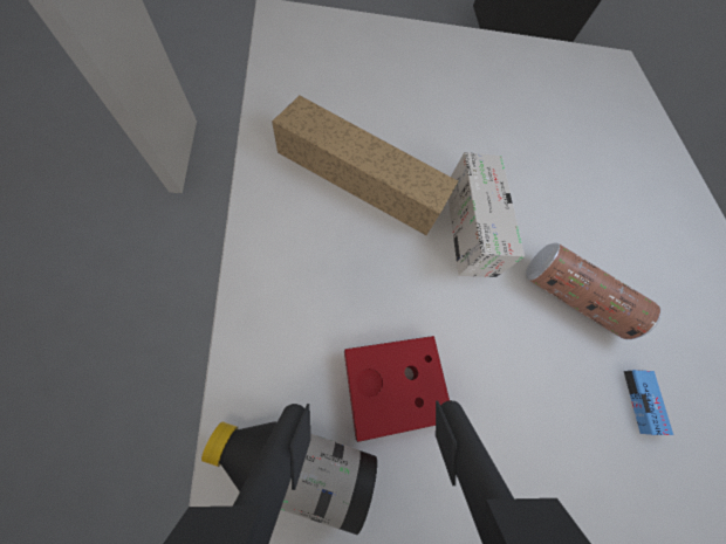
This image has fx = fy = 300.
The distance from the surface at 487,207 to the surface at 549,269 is 9.8 cm.
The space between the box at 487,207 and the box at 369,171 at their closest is 0.8 cm.
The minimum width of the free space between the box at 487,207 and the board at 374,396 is 8.8 cm.
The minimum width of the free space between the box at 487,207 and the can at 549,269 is 3.1 cm.
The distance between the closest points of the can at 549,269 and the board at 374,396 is 14.2 cm.
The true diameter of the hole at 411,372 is 1.4 cm.
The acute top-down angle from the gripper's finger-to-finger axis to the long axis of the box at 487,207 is 90 degrees.
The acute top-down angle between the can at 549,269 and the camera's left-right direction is 34 degrees.
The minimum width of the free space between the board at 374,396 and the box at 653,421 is 21.7 cm.
